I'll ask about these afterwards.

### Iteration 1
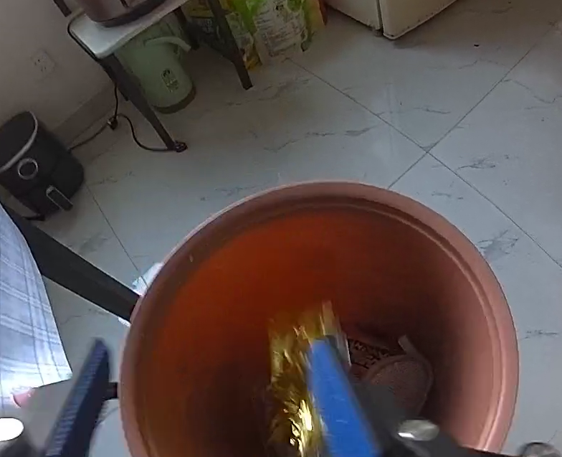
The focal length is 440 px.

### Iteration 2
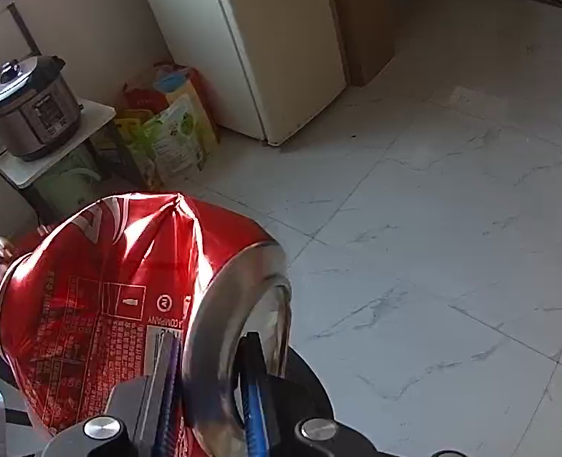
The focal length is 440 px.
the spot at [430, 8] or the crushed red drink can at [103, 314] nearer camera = crushed red drink can at [103, 314]
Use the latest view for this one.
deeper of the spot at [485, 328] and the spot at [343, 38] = spot at [343, 38]
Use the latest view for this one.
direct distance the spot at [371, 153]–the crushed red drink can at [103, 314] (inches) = 58.1
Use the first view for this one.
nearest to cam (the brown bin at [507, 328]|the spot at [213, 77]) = brown bin at [507, 328]
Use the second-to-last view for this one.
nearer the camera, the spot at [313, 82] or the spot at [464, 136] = spot at [464, 136]
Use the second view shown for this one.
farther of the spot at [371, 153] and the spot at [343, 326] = spot at [371, 153]
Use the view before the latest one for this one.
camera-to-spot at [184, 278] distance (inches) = 12.4
